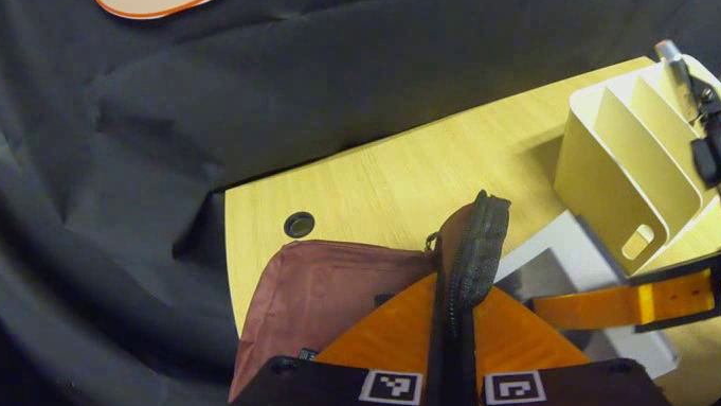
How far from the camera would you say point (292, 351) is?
36.5 cm

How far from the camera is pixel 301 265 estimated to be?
423mm

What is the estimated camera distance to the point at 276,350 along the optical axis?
36.5 cm

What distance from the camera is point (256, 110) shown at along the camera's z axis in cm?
50.6

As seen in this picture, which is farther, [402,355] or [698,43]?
[698,43]

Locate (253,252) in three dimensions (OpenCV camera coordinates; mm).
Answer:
(-194, 105, 584)

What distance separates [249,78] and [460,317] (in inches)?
18.18

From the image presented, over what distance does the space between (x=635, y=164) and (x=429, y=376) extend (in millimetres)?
491

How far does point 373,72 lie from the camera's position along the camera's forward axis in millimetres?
494

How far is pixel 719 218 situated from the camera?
0.36 m

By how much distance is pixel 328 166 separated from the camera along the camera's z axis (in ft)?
2.17

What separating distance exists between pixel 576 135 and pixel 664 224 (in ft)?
0.62

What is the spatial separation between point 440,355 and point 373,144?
1.998 ft

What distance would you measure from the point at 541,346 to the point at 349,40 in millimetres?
464

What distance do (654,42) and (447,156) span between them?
28.46 inches

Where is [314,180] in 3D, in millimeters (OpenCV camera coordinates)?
(-88, -46, 649)

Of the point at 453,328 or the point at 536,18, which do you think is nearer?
the point at 453,328

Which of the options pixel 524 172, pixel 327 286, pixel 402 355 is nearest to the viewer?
pixel 402 355

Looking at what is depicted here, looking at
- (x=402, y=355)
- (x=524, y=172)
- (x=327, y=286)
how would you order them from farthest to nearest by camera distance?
(x=524, y=172) → (x=327, y=286) → (x=402, y=355)

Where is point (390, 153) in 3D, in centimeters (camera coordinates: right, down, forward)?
(5.7, -10.9, 64.8)

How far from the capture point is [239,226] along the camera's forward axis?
62.5cm

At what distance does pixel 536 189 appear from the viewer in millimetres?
523

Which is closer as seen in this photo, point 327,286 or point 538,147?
point 327,286
